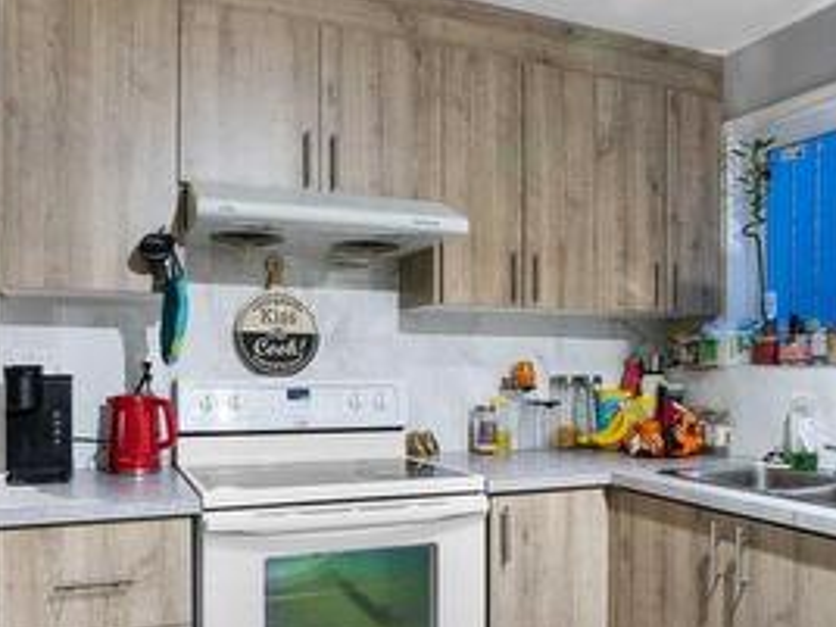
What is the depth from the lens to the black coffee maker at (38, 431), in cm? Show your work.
Edge pixels: (36, 364), (38, 484)
Real span across the line of sight ≈ 29.8 cm
Span in the image = √((38 - 36)² + (484 - 364)²) = 120 px
Focal length ≈ 810 px
Distance from the camera = focal length × real span / span in the image = 810 × 29.8 / 120 = 201.2 cm
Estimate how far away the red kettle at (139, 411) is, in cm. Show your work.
Edge pixels: (146, 361), (145, 474)
Real span across the line of sight ≈ 30.4 cm
Span in the image = √((146 - 145)² + (474 - 361)²) = 113 px
Distance from the camera = focal length × real span / span in the image = 810 × 30.4 / 113 = 217.9 cm
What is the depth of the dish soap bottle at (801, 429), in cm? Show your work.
Edge pixels: (799, 395), (799, 470)
Real span across the line of sight ≈ 22.6 cm
Span in the image = 470 - 395 = 75 px
Distance from the camera = focal length × real span / span in the image = 810 × 22.6 / 75 = 244.1 cm
